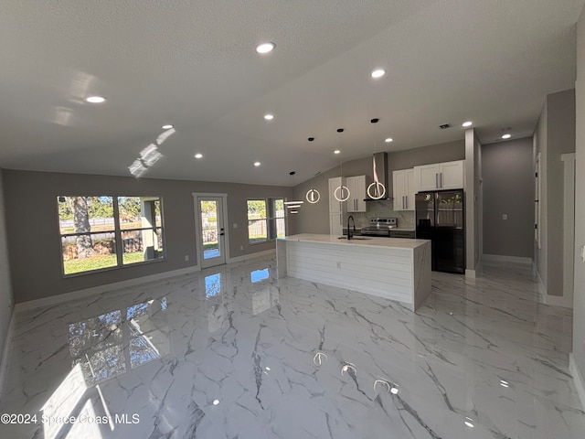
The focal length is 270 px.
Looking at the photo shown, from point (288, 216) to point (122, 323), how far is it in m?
6.25

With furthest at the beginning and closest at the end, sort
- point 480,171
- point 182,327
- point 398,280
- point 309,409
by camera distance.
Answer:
point 480,171 > point 398,280 > point 182,327 > point 309,409

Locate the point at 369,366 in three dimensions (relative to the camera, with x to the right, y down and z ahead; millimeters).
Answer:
(726, 1379, 2490)

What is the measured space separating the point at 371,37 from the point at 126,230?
225 inches

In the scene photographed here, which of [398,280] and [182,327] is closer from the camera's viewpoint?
[182,327]

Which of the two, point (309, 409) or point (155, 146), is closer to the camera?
point (309, 409)

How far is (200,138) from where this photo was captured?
4.73 m

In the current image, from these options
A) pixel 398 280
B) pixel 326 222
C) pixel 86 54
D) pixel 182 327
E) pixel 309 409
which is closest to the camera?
pixel 86 54

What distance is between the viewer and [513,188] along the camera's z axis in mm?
6156

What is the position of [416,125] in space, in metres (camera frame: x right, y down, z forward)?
(2.18, -1.65, 4.67)

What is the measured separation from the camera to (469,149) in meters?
5.14

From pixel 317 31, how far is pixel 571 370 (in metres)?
3.47

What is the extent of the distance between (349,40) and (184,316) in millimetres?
3904

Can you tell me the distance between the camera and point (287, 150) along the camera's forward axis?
616cm

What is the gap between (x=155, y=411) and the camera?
204 centimetres

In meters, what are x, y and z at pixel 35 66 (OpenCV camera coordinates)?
(-1.61, -0.96, 1.65)

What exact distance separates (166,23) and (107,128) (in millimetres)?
2227

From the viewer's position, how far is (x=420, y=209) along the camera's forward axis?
5.84 m

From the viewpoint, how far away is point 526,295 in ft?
13.6

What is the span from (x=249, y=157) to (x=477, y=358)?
531cm

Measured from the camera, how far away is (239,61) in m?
2.01

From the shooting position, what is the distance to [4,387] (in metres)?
2.42
